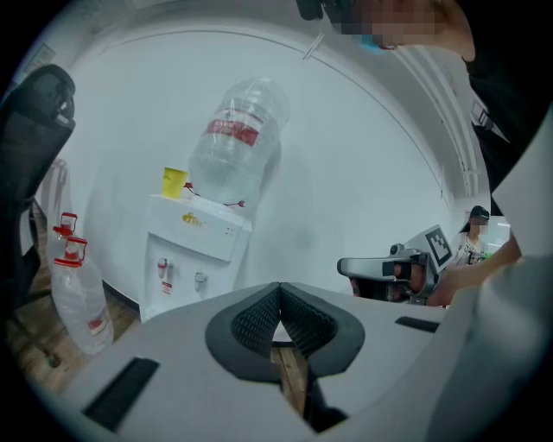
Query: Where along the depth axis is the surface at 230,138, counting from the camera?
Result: 12.7 in
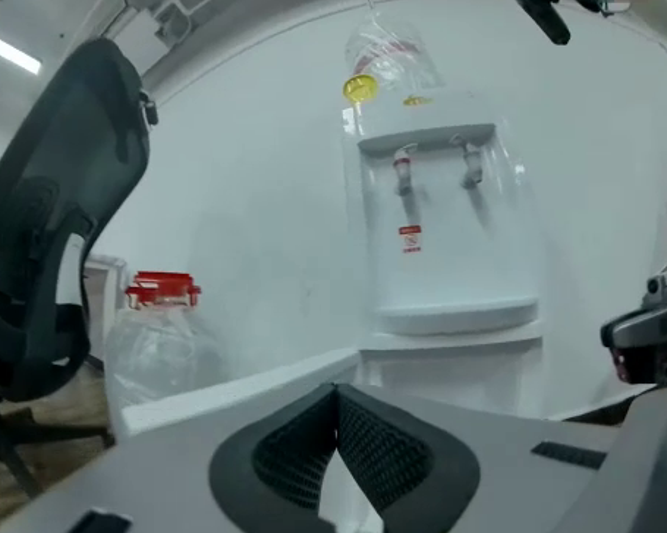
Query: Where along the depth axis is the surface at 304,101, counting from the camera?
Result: 32.2 in
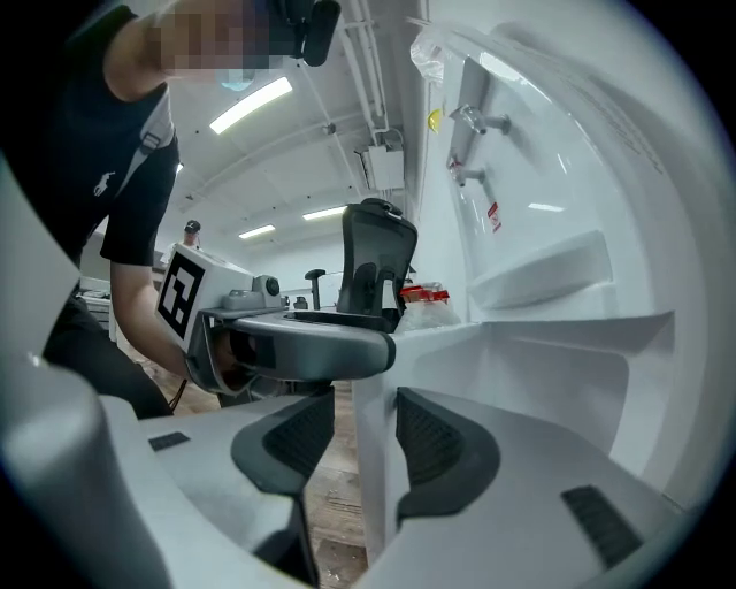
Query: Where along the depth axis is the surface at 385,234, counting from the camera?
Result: 36.4 in
